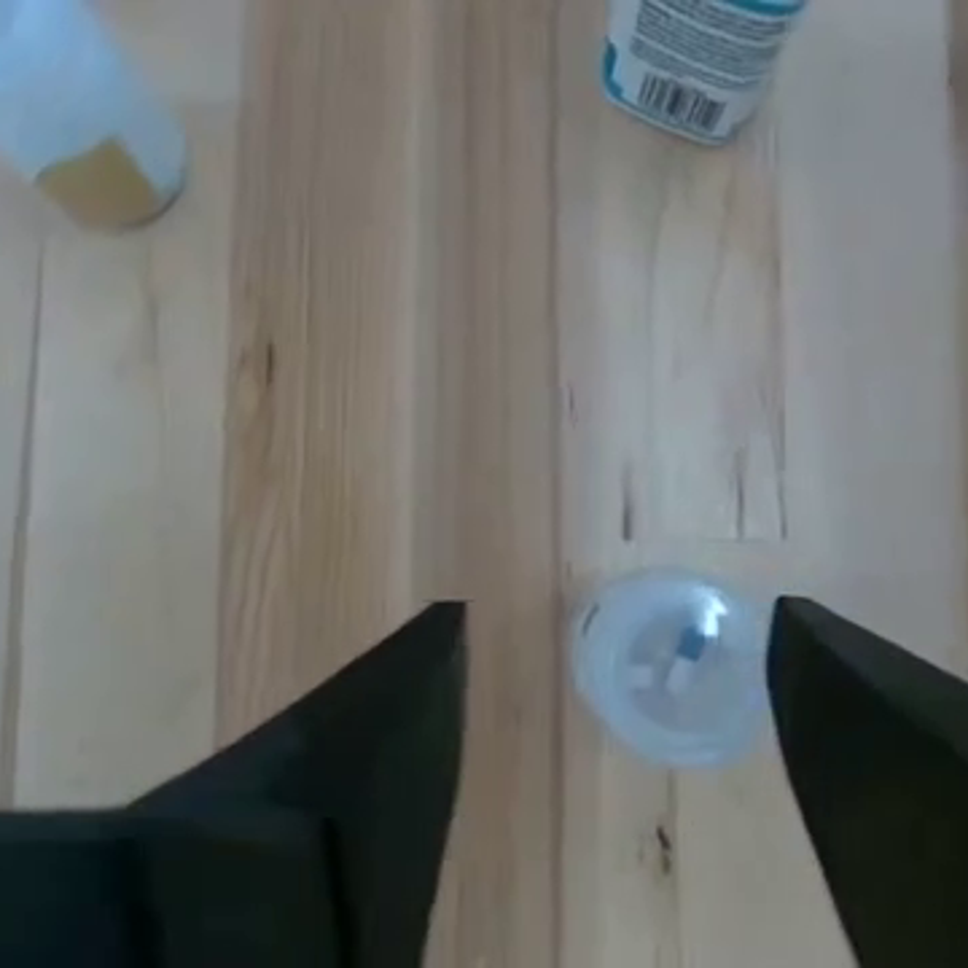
Going 4 in along the direction the fingers point: short of the small translucent bottle at pixel <670, 660> still?
=> nope
am i left of the small translucent bottle at pixel <670, 660>
=> yep
Looking through the gripper camera, what's the vertical distance between the gripper's aim line and the small translucent bottle at pixel <670, 660>, in inches?
=> 2.0 in down
